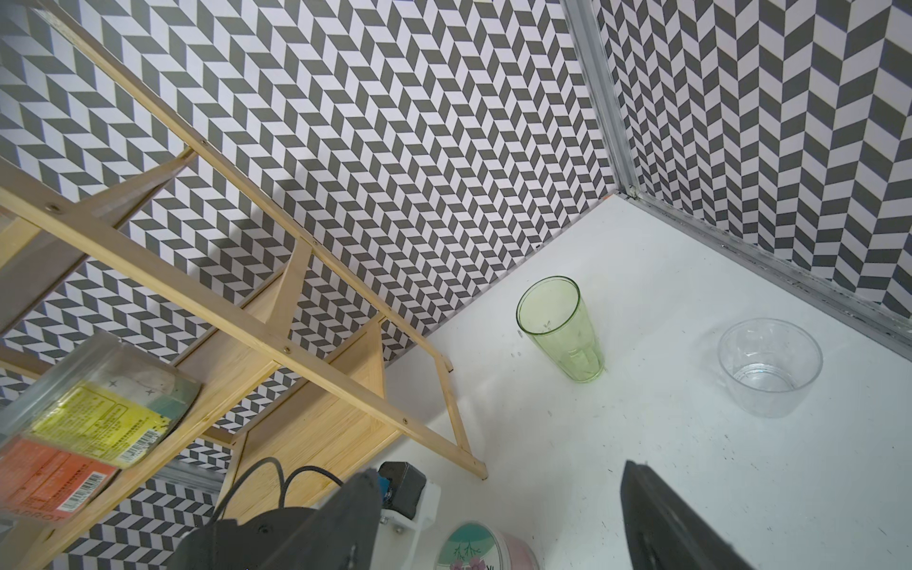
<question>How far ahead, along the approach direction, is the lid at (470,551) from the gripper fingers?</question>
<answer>4.4 in</answer>
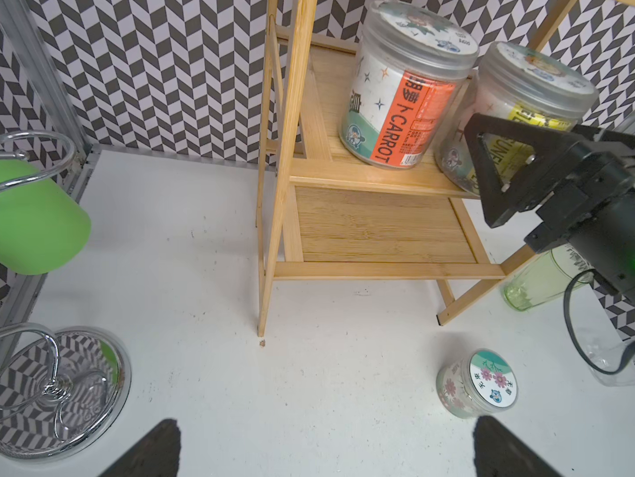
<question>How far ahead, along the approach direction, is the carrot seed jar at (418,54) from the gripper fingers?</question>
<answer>6.4 in</answer>
